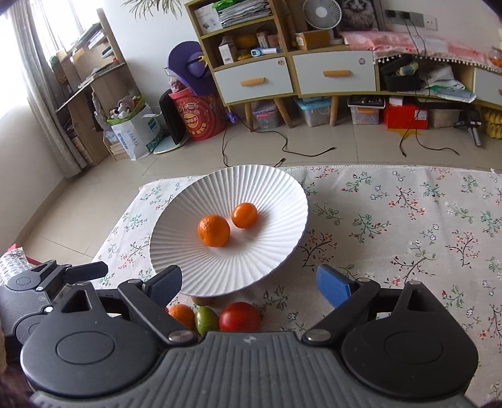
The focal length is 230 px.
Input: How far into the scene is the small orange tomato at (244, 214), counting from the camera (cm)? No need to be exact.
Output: Somewhere near 29 cm.
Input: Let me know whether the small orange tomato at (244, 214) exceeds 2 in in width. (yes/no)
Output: No.
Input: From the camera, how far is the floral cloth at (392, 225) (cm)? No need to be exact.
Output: Roughly 25 cm.
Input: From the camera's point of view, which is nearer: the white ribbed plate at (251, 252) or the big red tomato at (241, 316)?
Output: The big red tomato.
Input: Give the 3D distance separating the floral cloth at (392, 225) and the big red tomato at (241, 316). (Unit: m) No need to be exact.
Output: Somewhere around 0.21 m.
